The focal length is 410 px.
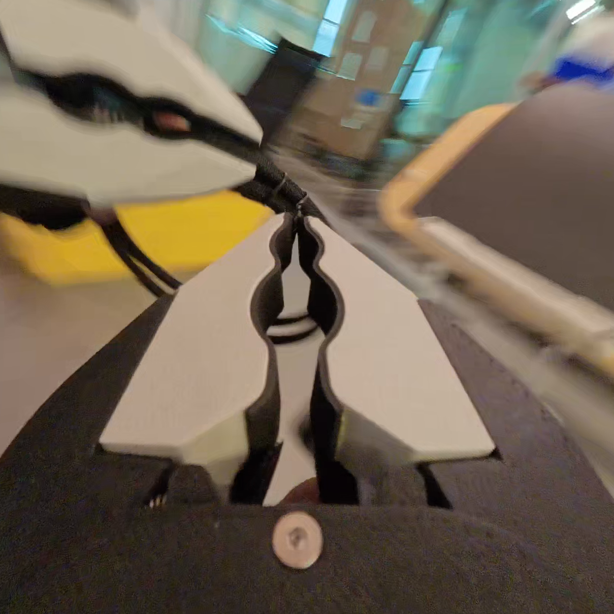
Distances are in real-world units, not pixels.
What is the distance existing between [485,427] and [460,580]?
1.02 inches

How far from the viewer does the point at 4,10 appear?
0.114 meters

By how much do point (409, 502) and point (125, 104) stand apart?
14.9cm

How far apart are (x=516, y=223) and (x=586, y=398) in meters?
0.344

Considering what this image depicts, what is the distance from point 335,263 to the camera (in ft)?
0.348

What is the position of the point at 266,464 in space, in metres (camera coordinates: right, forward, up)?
(-0.030, 0.306, -0.109)

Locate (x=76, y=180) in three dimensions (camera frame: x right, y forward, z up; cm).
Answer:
(-7.4, 12.4, 4.1)

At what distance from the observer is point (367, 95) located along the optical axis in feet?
12.052

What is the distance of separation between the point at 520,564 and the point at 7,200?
151mm

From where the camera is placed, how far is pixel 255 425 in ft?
0.240

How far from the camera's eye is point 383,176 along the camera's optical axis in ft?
15.654

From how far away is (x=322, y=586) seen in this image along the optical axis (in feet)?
0.164

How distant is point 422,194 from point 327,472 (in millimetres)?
334

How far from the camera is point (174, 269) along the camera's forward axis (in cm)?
51.5

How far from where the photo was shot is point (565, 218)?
0.426 m

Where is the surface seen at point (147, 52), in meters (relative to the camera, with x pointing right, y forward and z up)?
(-0.053, 0.124, 0.084)

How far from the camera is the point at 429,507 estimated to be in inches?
2.27
